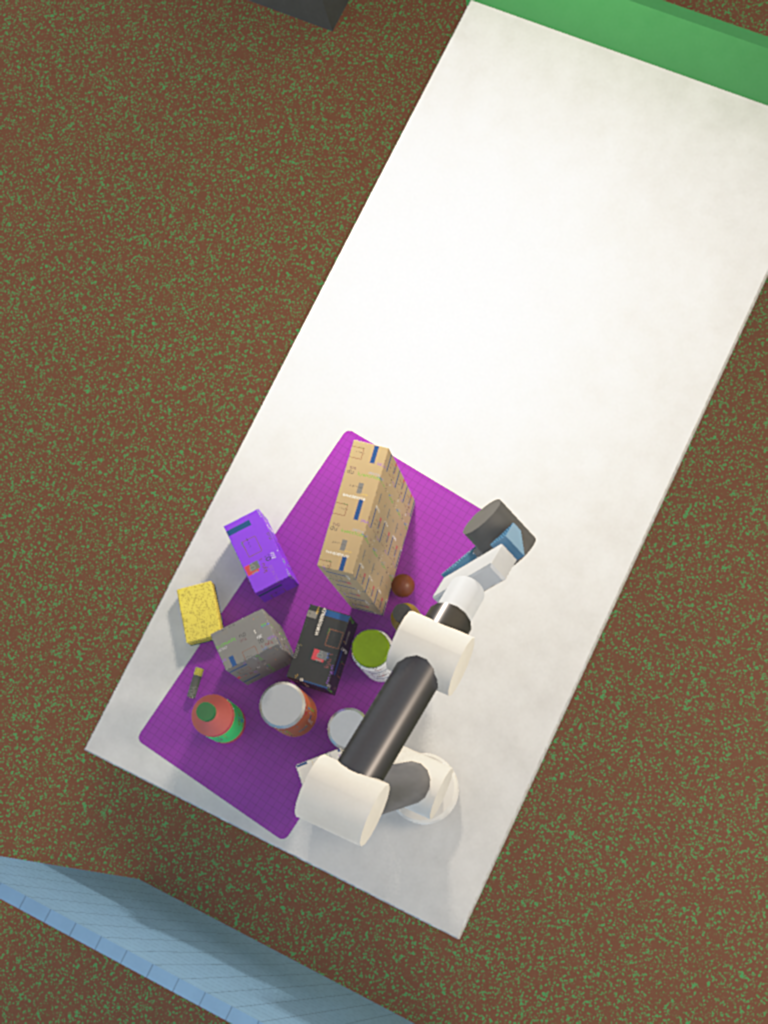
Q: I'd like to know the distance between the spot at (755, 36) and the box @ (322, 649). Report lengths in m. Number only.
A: 1.23
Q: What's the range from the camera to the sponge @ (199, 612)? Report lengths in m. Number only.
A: 2.79
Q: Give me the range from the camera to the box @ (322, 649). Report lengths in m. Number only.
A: 2.70
